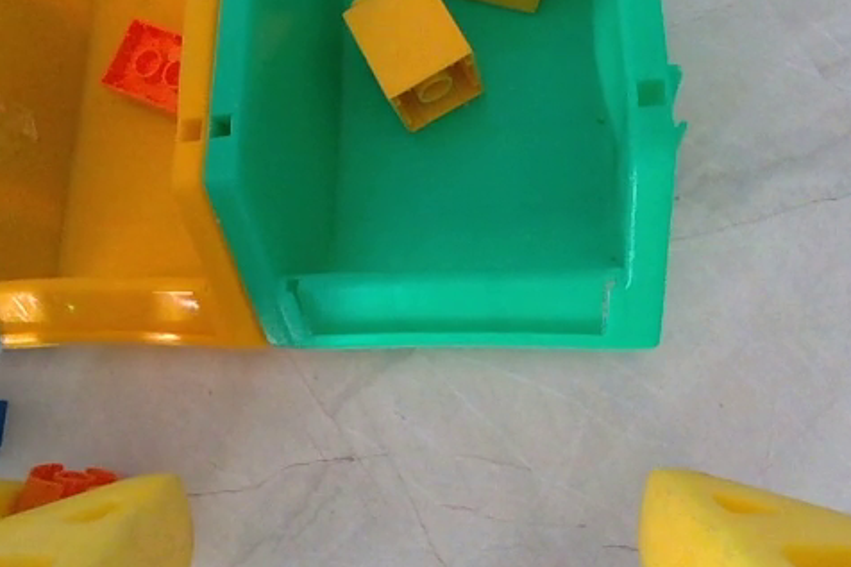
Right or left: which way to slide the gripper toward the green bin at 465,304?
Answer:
right
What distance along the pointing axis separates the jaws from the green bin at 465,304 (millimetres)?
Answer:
110
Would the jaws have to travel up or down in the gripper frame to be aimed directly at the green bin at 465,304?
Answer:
down
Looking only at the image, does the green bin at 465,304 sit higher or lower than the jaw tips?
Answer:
higher
